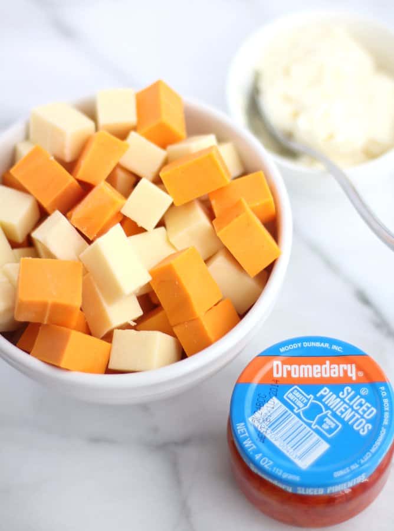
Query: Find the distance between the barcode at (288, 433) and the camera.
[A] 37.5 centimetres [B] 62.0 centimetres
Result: A
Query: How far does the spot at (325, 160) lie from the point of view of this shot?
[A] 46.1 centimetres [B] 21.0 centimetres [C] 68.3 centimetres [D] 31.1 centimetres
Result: A
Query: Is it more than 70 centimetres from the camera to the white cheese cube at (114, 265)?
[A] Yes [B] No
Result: B
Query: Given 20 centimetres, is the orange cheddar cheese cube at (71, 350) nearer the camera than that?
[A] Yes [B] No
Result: B
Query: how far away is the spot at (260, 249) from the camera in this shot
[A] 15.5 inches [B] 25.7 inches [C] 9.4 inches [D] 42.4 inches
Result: A
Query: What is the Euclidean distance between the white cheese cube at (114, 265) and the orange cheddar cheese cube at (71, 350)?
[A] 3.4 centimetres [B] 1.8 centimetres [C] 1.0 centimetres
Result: A
